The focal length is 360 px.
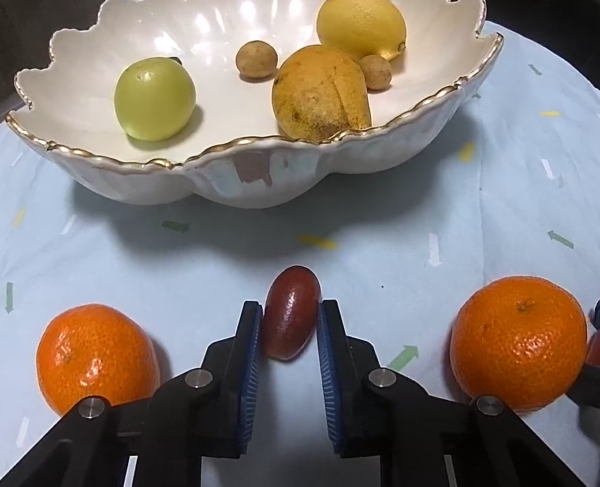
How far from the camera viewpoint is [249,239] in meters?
0.151

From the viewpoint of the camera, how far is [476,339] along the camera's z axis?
3.59 inches

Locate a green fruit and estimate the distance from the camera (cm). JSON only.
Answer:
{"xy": [155, 98], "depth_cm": 16.1}

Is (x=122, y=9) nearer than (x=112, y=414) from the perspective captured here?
No

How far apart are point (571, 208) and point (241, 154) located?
16.8 cm

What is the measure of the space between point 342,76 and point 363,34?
0.058 metres

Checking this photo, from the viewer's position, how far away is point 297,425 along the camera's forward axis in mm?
107

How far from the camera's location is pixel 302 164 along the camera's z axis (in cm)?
10.1

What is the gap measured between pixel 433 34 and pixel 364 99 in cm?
9.2

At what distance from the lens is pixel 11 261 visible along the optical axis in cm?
14.8

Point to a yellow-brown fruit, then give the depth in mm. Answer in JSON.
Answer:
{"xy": [320, 95], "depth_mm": 151}

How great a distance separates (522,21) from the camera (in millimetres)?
460

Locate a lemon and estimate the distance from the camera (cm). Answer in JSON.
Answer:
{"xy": [360, 22], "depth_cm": 18.2}

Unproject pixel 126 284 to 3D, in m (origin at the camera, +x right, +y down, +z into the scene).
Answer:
(-0.075, 0.019, 0.140)

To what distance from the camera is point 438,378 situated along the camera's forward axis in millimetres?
111

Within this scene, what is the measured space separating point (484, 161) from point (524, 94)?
9.2 cm

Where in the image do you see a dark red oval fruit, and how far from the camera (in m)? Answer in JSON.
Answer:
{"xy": [291, 311], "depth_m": 0.117}

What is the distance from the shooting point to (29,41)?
14.36 inches

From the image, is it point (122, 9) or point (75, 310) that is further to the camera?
point (122, 9)

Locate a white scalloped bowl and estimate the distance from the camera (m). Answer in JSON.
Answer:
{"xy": [108, 170], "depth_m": 0.097}

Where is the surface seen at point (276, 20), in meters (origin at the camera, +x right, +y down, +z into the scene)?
(-0.019, -0.190, 0.259)

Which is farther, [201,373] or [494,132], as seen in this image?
[494,132]
